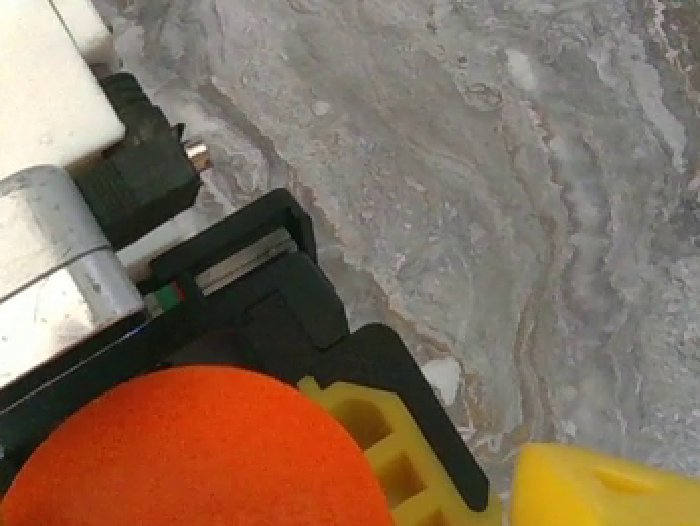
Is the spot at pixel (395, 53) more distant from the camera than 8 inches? Yes
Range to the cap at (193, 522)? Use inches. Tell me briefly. Approximately 3.6 inches.
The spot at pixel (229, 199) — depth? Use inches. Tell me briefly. The depth is 17.8 inches.
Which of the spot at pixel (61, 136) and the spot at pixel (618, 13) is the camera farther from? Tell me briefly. the spot at pixel (618, 13)
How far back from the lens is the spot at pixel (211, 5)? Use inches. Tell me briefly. It's 21.1 inches away.
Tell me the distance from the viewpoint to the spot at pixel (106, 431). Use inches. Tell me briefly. Close to 3.8 inches.
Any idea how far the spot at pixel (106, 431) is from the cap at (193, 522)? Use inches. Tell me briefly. I get 0.6 inches.
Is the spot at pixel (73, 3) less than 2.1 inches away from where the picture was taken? No
